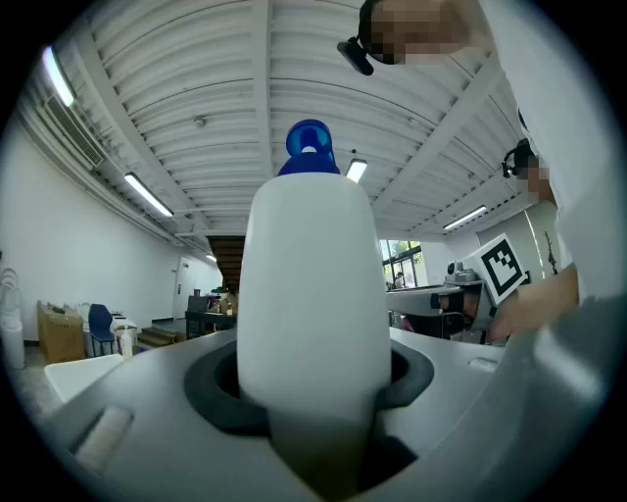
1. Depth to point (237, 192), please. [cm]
approx. 226.3 centimeters
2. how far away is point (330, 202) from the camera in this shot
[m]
approx. 0.068 meters
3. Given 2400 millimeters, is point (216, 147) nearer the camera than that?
yes
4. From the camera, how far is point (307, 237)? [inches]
approx. 2.5 inches
